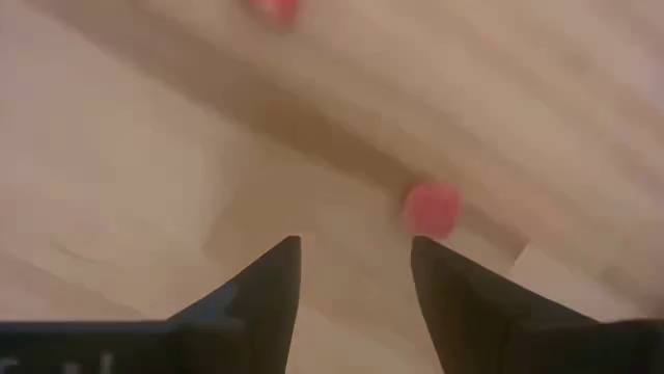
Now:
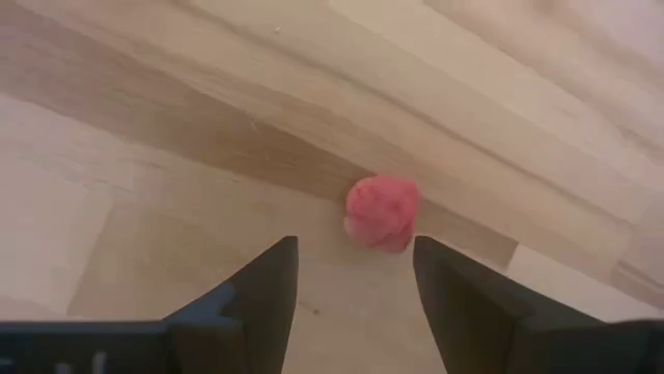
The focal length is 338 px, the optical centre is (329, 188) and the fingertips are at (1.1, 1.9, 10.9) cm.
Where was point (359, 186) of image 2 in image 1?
[414, 192]
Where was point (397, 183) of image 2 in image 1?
[444, 192]
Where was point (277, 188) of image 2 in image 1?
[353, 181]
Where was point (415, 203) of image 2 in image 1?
[457, 206]
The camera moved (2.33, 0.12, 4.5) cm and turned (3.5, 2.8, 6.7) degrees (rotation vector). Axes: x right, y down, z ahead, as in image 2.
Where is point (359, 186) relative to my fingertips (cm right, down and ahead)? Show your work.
Match in image 1: (414, 192)
Lens distortion: small
Without the rotation = (414, 192) rotated by (-3.5, -2.8, -6.7) degrees = (398, 204)
Parallax in x = 398 − 359 = 39 px
Pixels from centre = 398 − 329 = 69 px
Depth = (focal length × move right − pixels from centre × move ahead) ÷ parallax = (338 × 2.33 − 69 × 4.5) ÷ 39 = (787.54 − 310.5) ÷ 39 = 477.04 ÷ 39 = 12.2 cm
Right of the camera = (x − centre x) × depth ÷ focal length = (359 − 329) × 12.2 ÷ 338 = 1.1 cm
Down from the camera = (y − centre y) × depth ÷ focal length = (186 − 188) × 12.2 ÷ 338 = -0.1 cm
Offset = (right, down, depth) − fingertips = (1.1, -0.1, 12.2) − (1.1, 1.9, 10.9) = (0.0, -2.0, 1.3) cm
Between the fingers? no
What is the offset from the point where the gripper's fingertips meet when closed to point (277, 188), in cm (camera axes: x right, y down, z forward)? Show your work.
Match in image 1: (353, 181)
Lens distortion: small
Without the rotation = (353, 181) rotated by (-3.5, -2.8, -6.7) degrees = (337, 200)
Parallax in x = 337 − 277 = 60 px
Pixels from centre = 337 − 329 = 8 px
Depth = (focal length × move right − pixels from centre × move ahead) ÷ parallax = (338 × 2.33 − 8 × 4.5) ÷ 60 = (787.54 − 36) ÷ 60 = 751.54 ÷ 60 = 12.5 cm
Right of the camera = (x − centre x) × depth ÷ focal length = (277 − 329) × 12.5 ÷ 338 = -1.9 cm
Down from the camera = (y − centre y) × depth ÷ focal length = (188 − 188) × 12.5 ÷ 338 = 0.0 cm
Offset = (right, down, depth) − fingertips = (-1.9, 0.0, 12.5) − (1.1, 1.9, 10.9) = (-3.0, -1.9, 1.6) cm
Between the fingers? no
